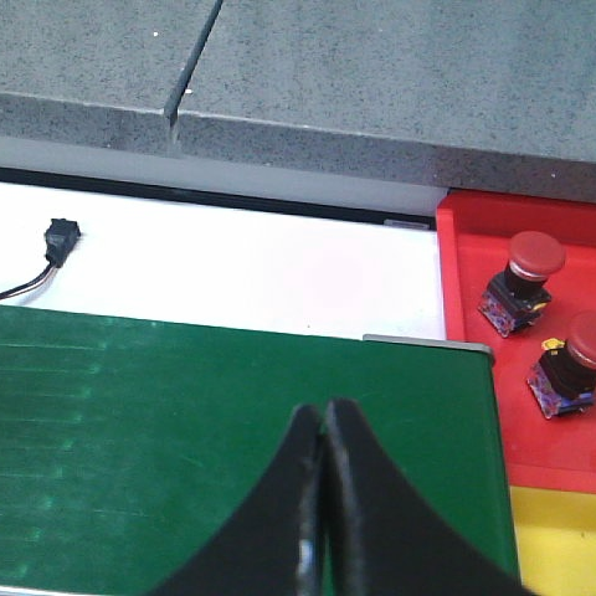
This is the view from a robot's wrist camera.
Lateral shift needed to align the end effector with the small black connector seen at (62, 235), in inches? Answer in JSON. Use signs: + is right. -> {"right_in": -7.9}
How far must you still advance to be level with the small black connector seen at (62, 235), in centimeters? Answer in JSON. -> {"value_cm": 36.3}
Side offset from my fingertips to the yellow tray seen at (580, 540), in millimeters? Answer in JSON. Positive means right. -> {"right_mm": 150}
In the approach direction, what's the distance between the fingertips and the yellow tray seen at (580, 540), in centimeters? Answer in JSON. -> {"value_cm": 18.3}
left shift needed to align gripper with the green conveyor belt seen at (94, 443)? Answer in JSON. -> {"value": true}
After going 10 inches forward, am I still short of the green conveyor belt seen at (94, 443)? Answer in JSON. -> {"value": false}
